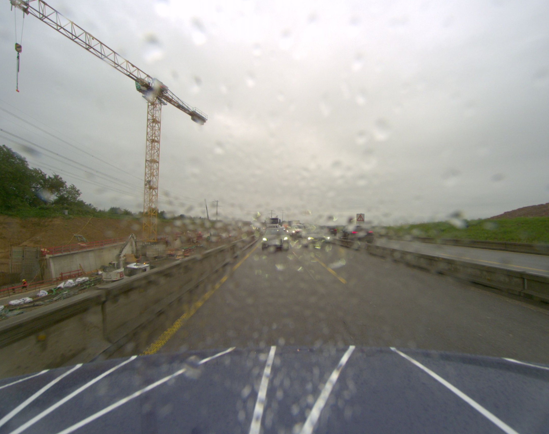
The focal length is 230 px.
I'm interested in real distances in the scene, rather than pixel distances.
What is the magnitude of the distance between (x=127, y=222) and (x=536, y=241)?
8018cm

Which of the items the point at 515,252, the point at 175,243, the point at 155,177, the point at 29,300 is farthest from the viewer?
the point at 175,243

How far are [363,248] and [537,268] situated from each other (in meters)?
6.68

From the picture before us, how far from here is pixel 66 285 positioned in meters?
29.7

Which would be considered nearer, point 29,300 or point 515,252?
point 515,252

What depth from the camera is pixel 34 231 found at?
4577 centimetres

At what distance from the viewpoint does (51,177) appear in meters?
61.2

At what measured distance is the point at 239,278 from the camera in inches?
298

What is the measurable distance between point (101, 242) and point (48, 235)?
8.69 metres

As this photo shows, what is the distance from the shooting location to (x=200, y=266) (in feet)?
21.6

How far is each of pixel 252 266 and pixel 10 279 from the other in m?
46.2

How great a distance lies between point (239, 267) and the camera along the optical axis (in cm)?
971

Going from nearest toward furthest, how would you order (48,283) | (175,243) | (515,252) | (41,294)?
(515,252) < (41,294) < (48,283) < (175,243)

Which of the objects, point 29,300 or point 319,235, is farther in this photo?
point 29,300

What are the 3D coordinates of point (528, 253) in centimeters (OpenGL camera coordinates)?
(1244, -180, -1131)

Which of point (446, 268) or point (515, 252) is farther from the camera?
point (515, 252)

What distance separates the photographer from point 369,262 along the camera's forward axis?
1017cm

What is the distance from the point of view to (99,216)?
61.5 meters

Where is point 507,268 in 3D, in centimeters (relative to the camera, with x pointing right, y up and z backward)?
(836, -184, -825)

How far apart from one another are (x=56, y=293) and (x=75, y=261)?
43.0ft

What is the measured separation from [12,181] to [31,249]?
24777 mm

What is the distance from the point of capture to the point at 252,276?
7.73 meters

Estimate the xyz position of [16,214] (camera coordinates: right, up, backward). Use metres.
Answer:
(-51.81, 0.39, -46.77)
